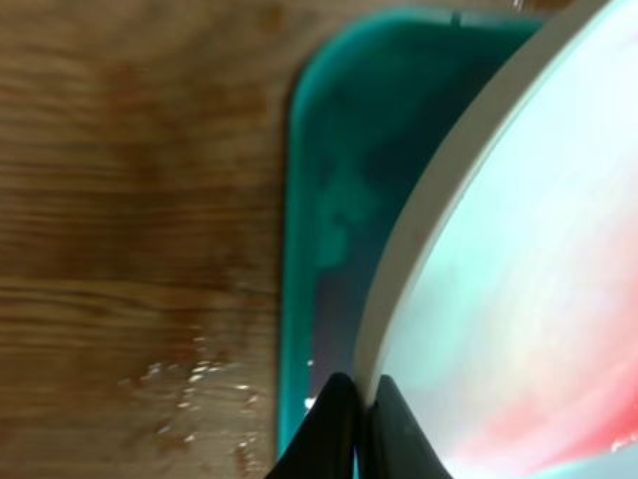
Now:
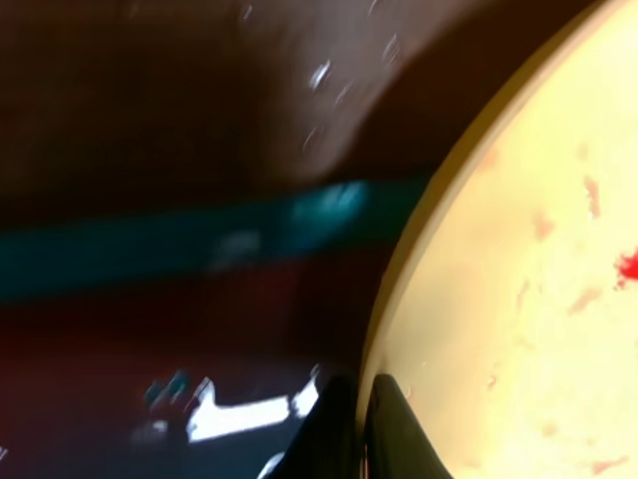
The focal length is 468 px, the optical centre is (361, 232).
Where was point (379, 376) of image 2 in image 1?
on the gripper
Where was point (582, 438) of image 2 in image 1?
out of view
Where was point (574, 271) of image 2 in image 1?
out of view
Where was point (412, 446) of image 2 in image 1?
on the gripper
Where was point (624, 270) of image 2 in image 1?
out of view
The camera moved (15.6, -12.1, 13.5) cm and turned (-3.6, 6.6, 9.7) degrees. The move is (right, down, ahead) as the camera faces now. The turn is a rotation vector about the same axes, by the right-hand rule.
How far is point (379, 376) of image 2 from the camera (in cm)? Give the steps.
Same point in image 1: it moves with the camera, so can't triangulate
Depth by eye ≈ 9.0 cm
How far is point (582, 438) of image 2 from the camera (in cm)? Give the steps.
Same point in image 1: out of view, so can't triangulate
Depth by eye ≈ 12.4 cm
